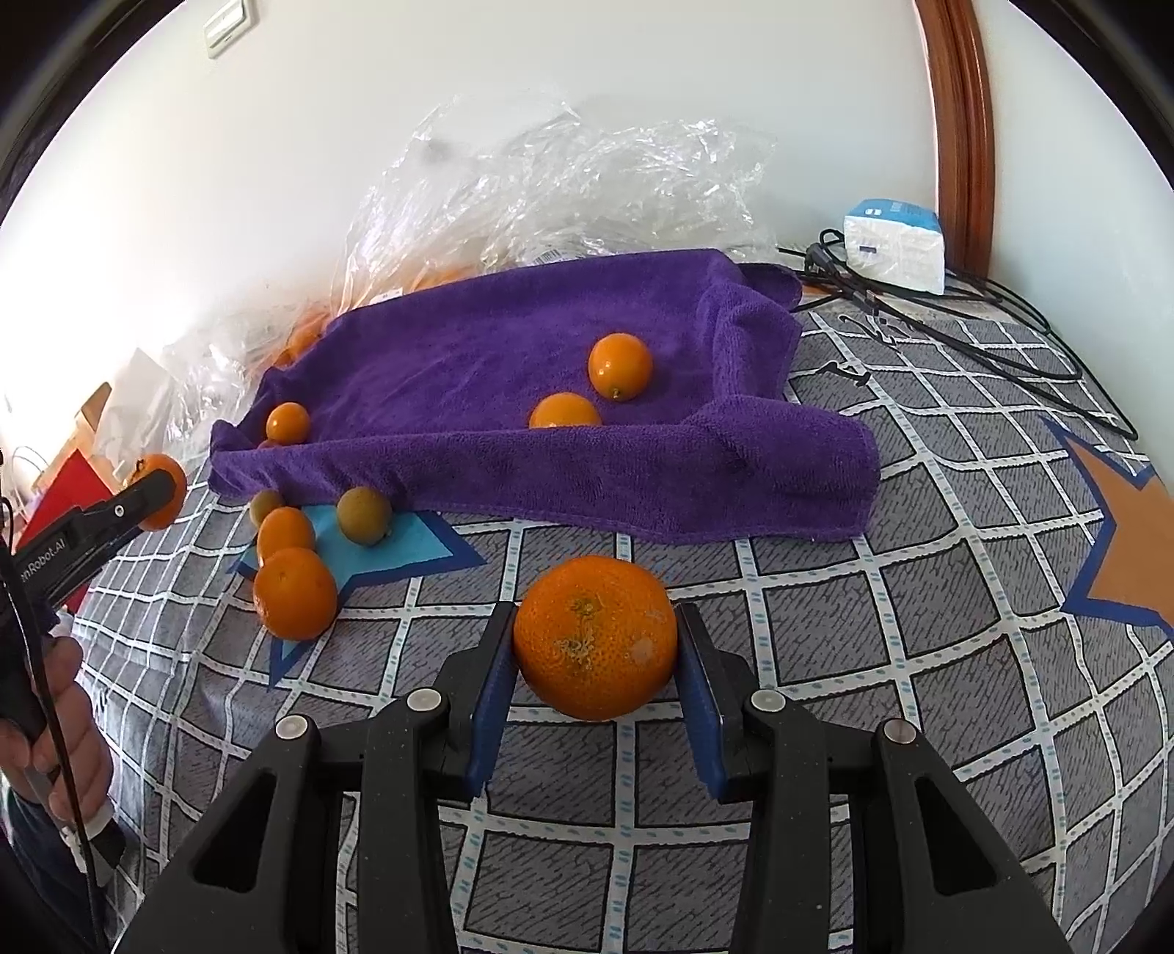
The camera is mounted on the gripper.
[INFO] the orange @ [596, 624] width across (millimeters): 37
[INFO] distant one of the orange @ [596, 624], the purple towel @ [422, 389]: purple towel
